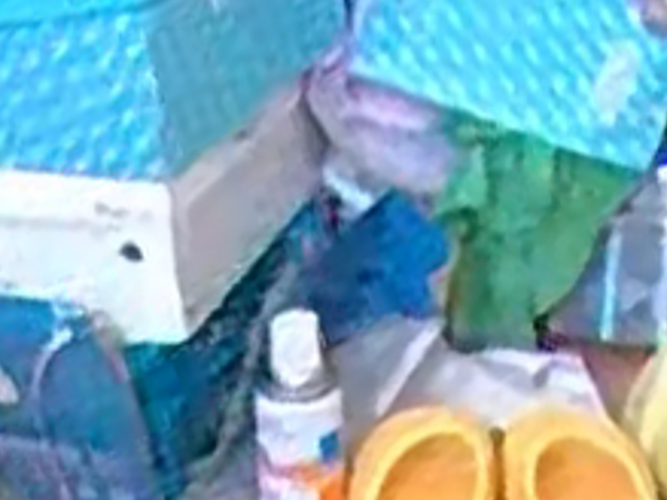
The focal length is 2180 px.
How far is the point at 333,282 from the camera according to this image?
1631 mm

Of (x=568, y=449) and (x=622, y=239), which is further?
(x=622, y=239)

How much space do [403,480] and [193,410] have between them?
165 mm

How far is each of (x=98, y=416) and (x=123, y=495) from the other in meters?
0.064

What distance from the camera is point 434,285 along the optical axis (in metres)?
1.664

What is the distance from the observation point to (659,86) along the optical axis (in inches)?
65.52

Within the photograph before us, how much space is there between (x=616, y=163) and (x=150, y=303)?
38.7cm

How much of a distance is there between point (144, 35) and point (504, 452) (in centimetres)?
38.6

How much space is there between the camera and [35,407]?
1561 mm

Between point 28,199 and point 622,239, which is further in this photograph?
point 622,239

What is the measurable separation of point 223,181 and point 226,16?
11.6 centimetres

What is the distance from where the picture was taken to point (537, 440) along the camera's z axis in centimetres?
155.3

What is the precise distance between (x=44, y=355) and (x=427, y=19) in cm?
37.9

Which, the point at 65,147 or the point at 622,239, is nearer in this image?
the point at 65,147

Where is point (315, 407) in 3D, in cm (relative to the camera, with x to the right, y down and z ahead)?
(-1.3, 10.9, 151.5)

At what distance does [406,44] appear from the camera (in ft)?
5.360

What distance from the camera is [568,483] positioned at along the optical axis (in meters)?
1.524

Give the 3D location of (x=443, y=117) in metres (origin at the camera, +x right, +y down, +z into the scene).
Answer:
(0.084, -0.101, 1.668)

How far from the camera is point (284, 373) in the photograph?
150.3cm

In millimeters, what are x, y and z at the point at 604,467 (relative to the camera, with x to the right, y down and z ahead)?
(190, 153, 1523)

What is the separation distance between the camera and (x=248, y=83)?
61.84 inches
